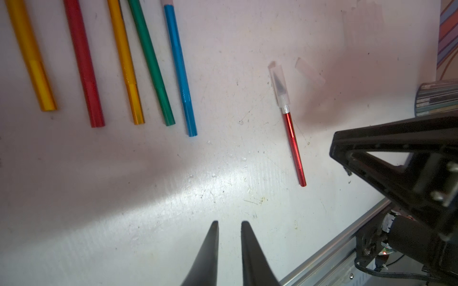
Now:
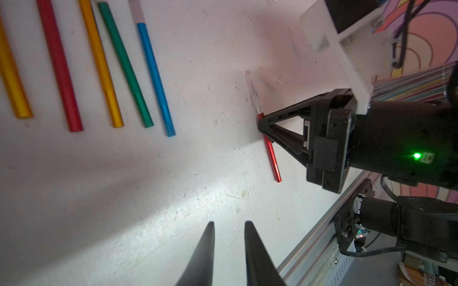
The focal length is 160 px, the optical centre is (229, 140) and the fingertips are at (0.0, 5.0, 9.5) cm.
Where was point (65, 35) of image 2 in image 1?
[88, 19]
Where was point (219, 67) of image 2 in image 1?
[252, 59]
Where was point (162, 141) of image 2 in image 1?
[182, 140]
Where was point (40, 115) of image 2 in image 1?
[64, 107]
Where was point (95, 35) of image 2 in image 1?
[119, 19]
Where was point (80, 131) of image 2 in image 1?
[101, 126]
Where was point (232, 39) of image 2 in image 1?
[270, 24]
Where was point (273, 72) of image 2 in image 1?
[313, 65]
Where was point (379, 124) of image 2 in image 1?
out of view
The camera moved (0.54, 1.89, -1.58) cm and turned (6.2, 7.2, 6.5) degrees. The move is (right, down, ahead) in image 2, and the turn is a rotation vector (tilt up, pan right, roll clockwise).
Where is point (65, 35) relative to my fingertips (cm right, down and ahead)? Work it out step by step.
Match in image 1: (88, 19)
Lens distortion: small
With the camera's turn undone = (88, 19) rotated by (-6.2, -7.2, -6.5) degrees = (47, 49)
Disparity in x = 47 − 65 = -18 px
Pixels from centre = 47 − 229 = -182 px
Depth = (focal length × move right − pixels from centre × move ahead) / disparity = (160 × 0.54 − (-182) × (-1.58)) / (-18) = (86.4 − 287.56) / (-18) = -201.16 / (-18) = 11.2 cm
Right of the camera ≈ -11.6 cm
Down from the camera ≈ -6.9 cm
Offset = (right, down, depth) − fingertips = (-11.6, -6.9, 11.2) − (0.0, 5.0, 9.5) = (-11.6, -11.9, 1.7) cm
Is that point where the fingertips would close? no
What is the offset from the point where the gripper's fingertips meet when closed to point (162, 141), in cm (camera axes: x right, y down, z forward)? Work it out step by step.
Match in image 1: (182, 140)
Lens distortion: small
With the camera's turn undone = (182, 140) rotated by (-6.2, -7.2, -6.5) degrees = (160, 165)
Disparity in y = 165 − 141 = 24 px
Pixels from centre = 165 − 140 = 25 px
Depth = (focal length × move down − pixels from centre × move ahead) / disparity = (160 × 1.89 − 25 × (-1.58)) / 24 = (302.4 − (-39.5)) / 24 = 341.9 / 24 = 14.2 cm
Right of the camera = (x − centre x) × depth / focal length = (162 − 229) × 14.2 / 160 = -5.9 cm
Down from the camera = (y − centre y) × depth / focal length = (141 − 140) × 14.2 / 160 = 0.1 cm
Offset = (right, down, depth) − fingertips = (-5.9, 0.1, 14.2) − (0.0, 5.0, 9.5) = (-5.9, -4.9, 4.7) cm
Is that point where the fingertips would close? no
